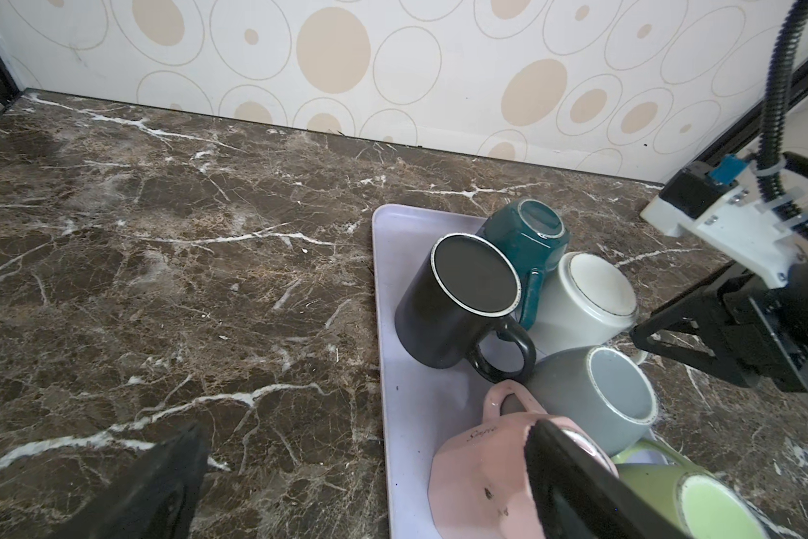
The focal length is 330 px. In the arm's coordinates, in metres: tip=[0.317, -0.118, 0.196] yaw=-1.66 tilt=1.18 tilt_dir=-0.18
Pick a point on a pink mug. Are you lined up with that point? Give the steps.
Pink mug: at (482, 504)
Spot straight below the gripper: (299, 510)
Offset right in the picture ≈ 0.099 m
Offset up in the picture ≈ -0.002 m
Picture right, in the arm's axes = (cos(yaw), sin(yaw)) = (cos(-1.66), sin(-1.66)) = (-0.089, -0.996)
Picture up, in the arm's axes = (-sin(yaw), cos(yaw)) = (0.996, -0.089)
Move = offset right · picture right + offset up · picture up = 0.099 · (-0.089, -0.996) + (-0.002) · (0.996, -0.089) = (-0.011, -0.098) m
New position = tip + move = (0.317, -0.118) + (-0.011, -0.098) = (0.306, -0.216) m
Length of the move = √((-0.011)² + (-0.098)²) = 0.099 m
Lined up (within 0.02 m)? 0.099 ≥ 0.02, so no
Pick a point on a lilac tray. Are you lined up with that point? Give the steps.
Lilac tray: at (433, 401)
Spot straight below the gripper: (299, 510)
Offset right in the picture ≈ 0.112 m
Offset up in the picture ≈ 0.076 m
Picture right, in the arm's axes = (cos(yaw), sin(yaw)) = (cos(-1.66), sin(-1.66)) = (-0.089, -0.996)
Picture up, in the arm's axes = (-sin(yaw), cos(yaw)) = (0.996, -0.089)
Move = offset right · picture right + offset up · picture up = 0.112 · (-0.089, -0.996) + 0.076 · (0.996, -0.089) = (0.066, -0.118) m
New position = tip + move = (0.317, -0.118) + (0.066, -0.118) = (0.383, -0.236) m
Length of the move = √(0.066² + (-0.118)²) = 0.135 m
Lined up (within 0.02 m)? 0.135 ≥ 0.02, so no
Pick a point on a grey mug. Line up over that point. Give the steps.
Grey mug: at (589, 385)
Spot straight below the gripper: (299, 510)
Offset right in the picture ≈ 0.180 m
Offset up in the picture ≈ 0.059 m
Picture right, in the arm's axes = (cos(yaw), sin(yaw)) = (cos(-1.66), sin(-1.66)) = (-0.089, -0.996)
Picture up, in the arm's axes = (-sin(yaw), cos(yaw)) = (0.996, -0.089)
Move = offset right · picture right + offset up · picture up = 0.180 · (-0.089, -0.996) + 0.059 · (0.996, -0.089) = (0.043, -0.185) m
New position = tip + move = (0.317, -0.118) + (0.043, -0.185) = (0.360, -0.303) m
Length of the move = √(0.043² + (-0.185)²) = 0.190 m
Lined up already (within 0.02 m)? 0.190 ≥ 0.02, so no
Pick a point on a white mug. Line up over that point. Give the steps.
White mug: at (589, 310)
Spot straight below the gripper: (299, 510)
Offset right in the picture ≈ 0.241 m
Offset up in the picture ≈ 0.136 m
Picture right, in the arm's axes = (cos(yaw), sin(yaw)) = (cos(-1.66), sin(-1.66)) = (-0.089, -0.996)
Picture up, in the arm's axes = (-sin(yaw), cos(yaw)) = (0.996, -0.089)
Move = offset right · picture right + offset up · picture up = 0.241 · (-0.089, -0.996) + 0.136 · (0.996, -0.089) = (0.114, -0.252) m
New position = tip + move = (0.317, -0.118) + (0.114, -0.252) = (0.431, -0.370) m
Length of the move = √(0.114² + (-0.252)²) = 0.277 m
Lined up already (within 0.02 m)? 0.277 ≥ 0.02, so no
